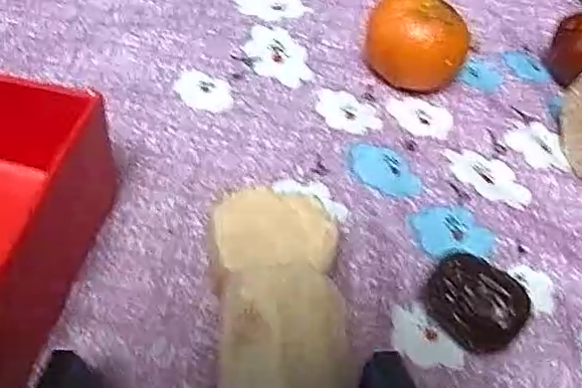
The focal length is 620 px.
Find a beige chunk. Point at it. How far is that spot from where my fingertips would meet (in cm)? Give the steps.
Where the fingertips would meet: pixel (225, 364), depth ≈ 13.1 cm
Beige chunk: pixel (286, 380), depth ≈ 10.7 cm
Ahead = object depth − fingertip depth = 10.7 − 13.1 = -2.4 cm
Right of the fingertips ≈ 1.1 cm
Down from the fingertips ≈ -0.3 cm
Total distance = √(ahead² + right² + down²) = √((-2.4)² + 1.1² + (-0.3)²) = 2.7 cm
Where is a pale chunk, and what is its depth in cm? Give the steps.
Location: (258, 226)
Opposite edges: (210, 242), (335, 223)
Apparent span = √((335 − 210)² + (242 − 223)²) = 126 px
True span ≈ 2.9 cm
Distance = focal length × true span / apparent span = 620 × 2.9 / 126 = 14.3 cm
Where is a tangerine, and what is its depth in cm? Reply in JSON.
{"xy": [415, 44], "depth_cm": 17.5}
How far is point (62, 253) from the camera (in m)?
0.136
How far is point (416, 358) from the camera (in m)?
0.136
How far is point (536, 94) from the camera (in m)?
0.192
